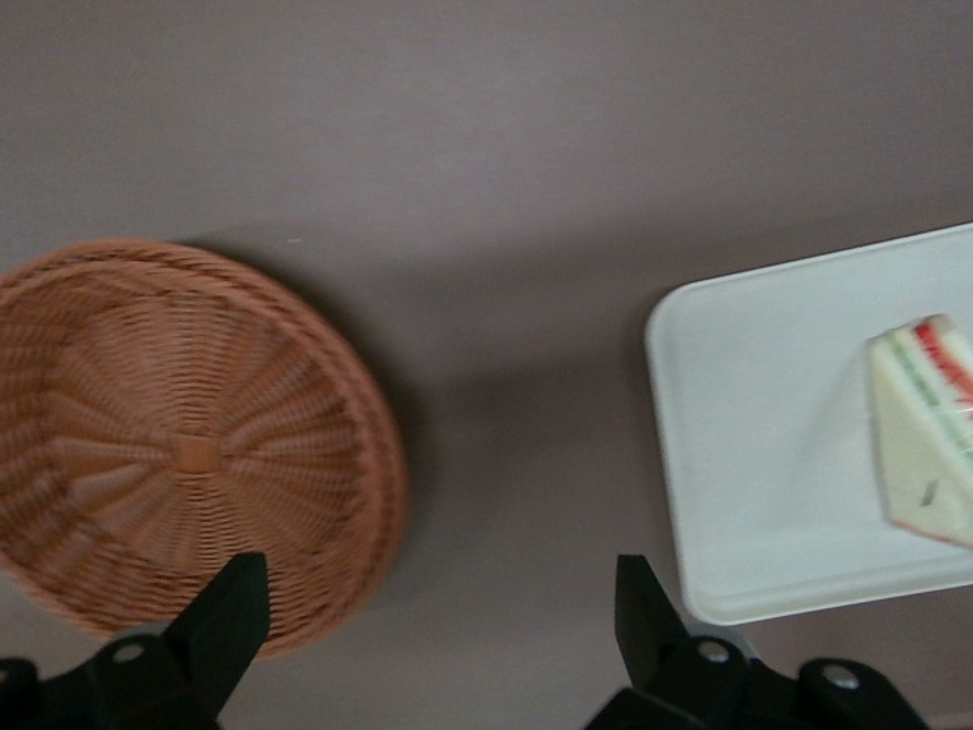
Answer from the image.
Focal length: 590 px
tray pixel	(760, 457)
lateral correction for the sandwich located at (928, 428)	Right
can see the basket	Yes
